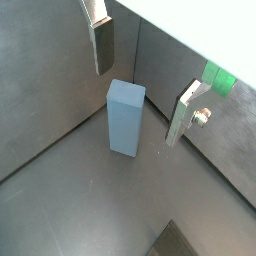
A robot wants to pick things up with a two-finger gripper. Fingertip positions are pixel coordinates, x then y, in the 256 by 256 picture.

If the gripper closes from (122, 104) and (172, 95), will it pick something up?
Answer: No

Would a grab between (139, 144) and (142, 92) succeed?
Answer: Yes

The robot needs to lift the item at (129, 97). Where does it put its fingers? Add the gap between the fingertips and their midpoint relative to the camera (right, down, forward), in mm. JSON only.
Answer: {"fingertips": [[99, 123], [153, 111]], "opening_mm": 85, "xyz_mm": [4, -13, 236]}

